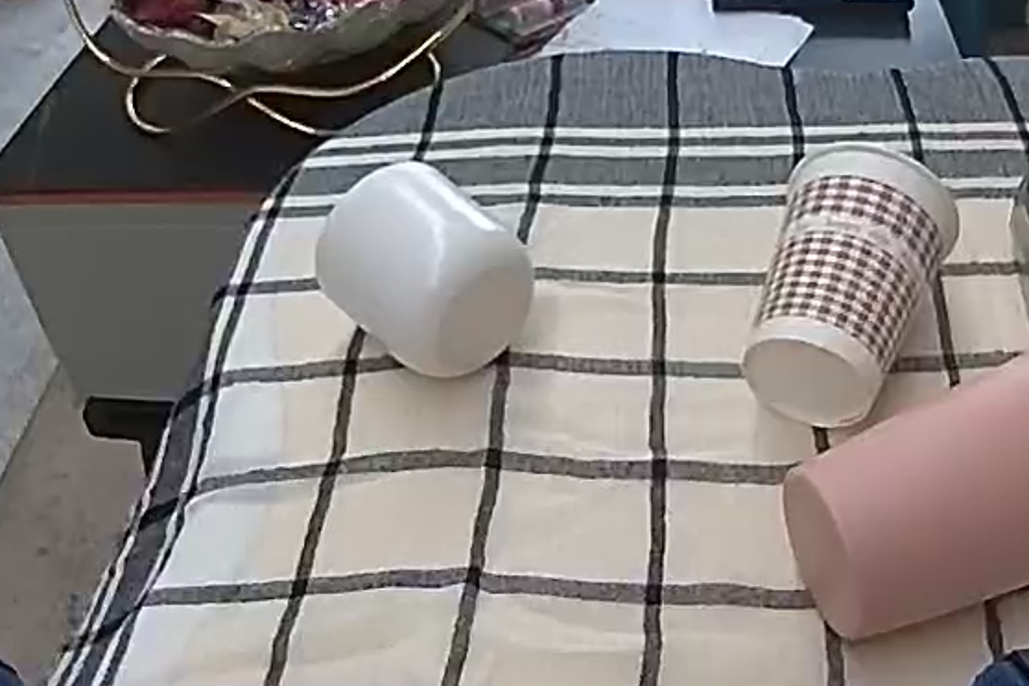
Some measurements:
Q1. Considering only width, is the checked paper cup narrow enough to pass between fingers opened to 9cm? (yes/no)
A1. yes

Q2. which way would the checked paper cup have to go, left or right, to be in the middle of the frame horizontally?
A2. left

